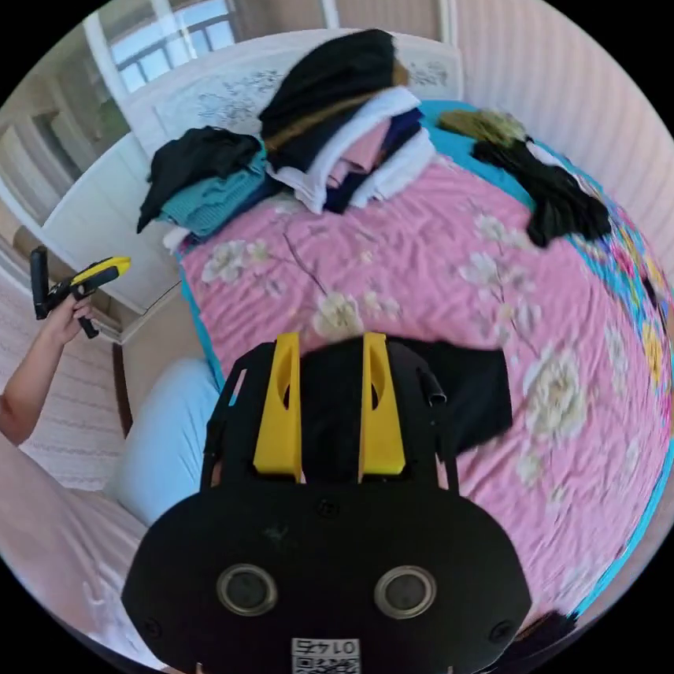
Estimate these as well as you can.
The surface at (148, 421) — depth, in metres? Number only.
0.294

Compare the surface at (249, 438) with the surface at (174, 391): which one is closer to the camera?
surface at (249, 438)

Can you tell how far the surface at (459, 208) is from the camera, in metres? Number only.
0.425

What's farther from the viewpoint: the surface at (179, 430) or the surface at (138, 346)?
surface at (138, 346)

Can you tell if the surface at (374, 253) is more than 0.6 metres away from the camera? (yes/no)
No

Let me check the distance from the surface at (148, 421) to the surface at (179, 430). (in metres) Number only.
0.072

